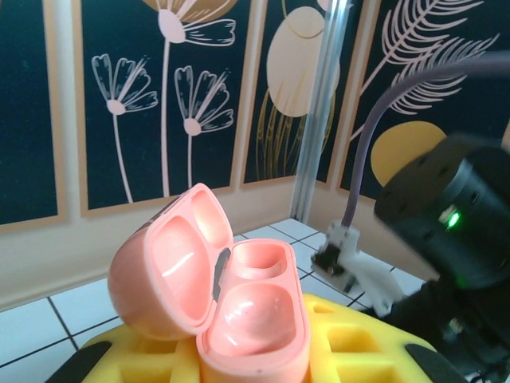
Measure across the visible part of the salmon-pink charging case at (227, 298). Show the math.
Real size ≈ 4.1 cm
Edges: (136, 231), (308, 359)
Size in pixels = √((308 − 136)² + (359 − 231)²) = 214 px
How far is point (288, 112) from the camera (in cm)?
79.0
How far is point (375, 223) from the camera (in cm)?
79.2
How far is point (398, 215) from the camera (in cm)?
17.4
